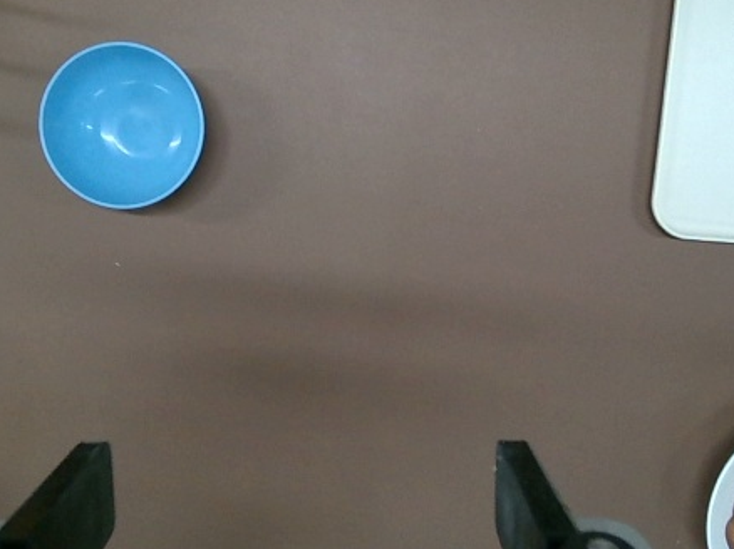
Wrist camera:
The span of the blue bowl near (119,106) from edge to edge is 133 mm.
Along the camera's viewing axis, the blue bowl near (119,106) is 554 mm out.
